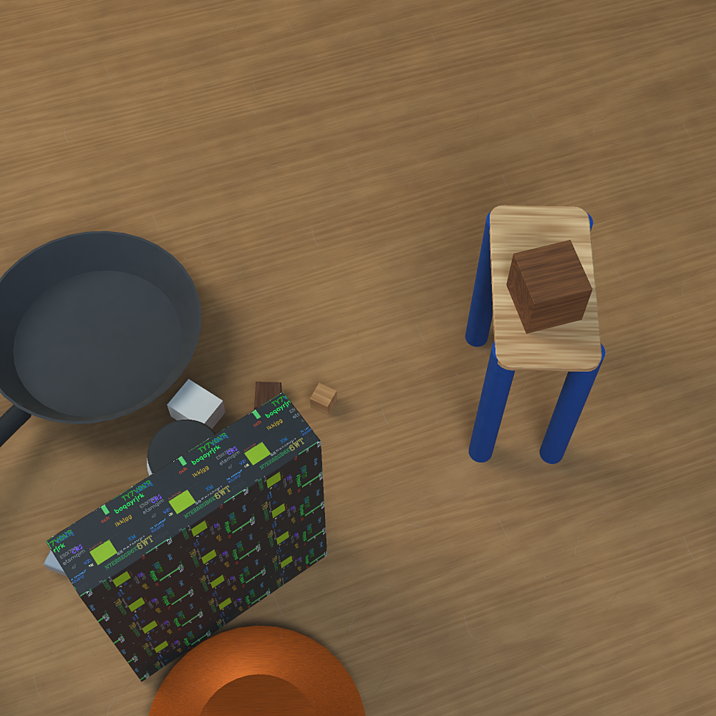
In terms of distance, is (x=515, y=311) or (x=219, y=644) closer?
(x=515, y=311)

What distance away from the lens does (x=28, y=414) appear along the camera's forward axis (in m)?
1.206

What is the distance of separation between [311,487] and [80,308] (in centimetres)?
44.9

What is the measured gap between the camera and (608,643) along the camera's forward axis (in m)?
1.135

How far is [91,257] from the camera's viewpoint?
1318 millimetres

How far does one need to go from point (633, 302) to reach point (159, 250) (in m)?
0.540

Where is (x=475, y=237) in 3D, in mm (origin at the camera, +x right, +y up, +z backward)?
(139, 142, -1358)

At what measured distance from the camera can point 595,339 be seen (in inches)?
40.64

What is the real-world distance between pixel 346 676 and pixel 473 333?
394 mm

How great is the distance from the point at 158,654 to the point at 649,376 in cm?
60.1

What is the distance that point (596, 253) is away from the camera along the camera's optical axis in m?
1.348

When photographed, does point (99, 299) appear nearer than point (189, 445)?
No

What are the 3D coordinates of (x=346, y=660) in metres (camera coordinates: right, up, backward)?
(-0.012, -0.295, -1.125)

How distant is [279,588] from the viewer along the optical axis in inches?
45.60

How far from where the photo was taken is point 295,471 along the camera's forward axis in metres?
0.937

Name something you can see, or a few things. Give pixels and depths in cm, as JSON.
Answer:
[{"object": "box", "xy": [201, 537], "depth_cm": 92.0}, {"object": "block", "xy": [196, 404], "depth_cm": 122.1}]

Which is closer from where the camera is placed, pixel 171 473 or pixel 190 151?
pixel 171 473

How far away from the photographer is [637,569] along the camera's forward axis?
3.838ft
